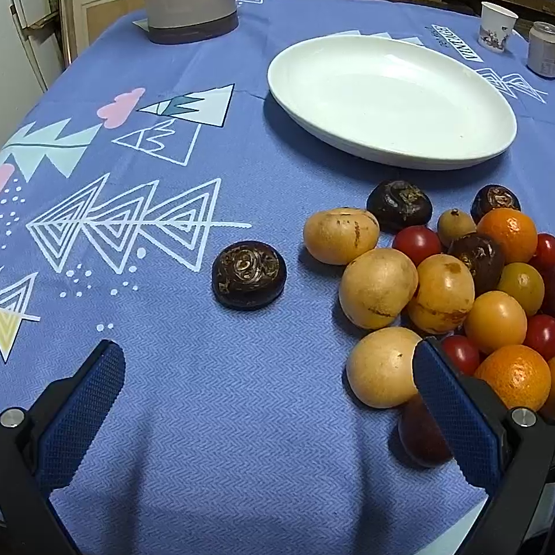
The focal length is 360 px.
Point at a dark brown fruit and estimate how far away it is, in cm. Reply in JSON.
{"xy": [250, 274], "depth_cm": 20.2}
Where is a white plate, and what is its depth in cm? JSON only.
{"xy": [383, 100], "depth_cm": 34.4}
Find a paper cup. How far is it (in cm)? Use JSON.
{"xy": [499, 21], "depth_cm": 43.9}
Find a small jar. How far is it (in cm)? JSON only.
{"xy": [545, 52], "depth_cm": 40.3}
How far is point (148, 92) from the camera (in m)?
0.39
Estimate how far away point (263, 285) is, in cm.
19.9
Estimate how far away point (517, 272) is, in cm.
17.9
